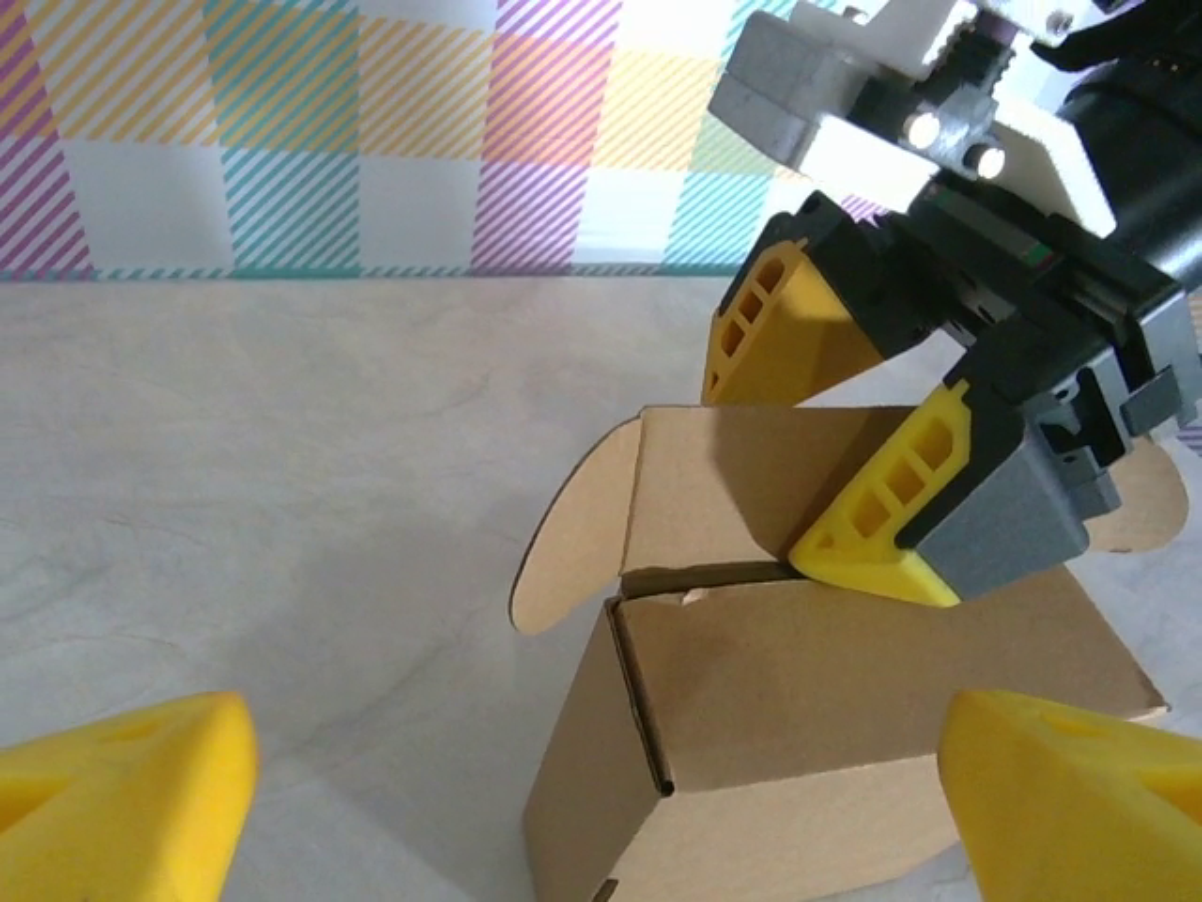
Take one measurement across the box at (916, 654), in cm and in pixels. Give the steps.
Physical size ≈ 15.0 cm
Edge pixels: (585, 654), (1129, 654)
Size in the image = 1129 − 585 = 544 px
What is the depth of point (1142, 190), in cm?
16.8
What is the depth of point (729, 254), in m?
0.685
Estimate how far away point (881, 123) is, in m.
0.137
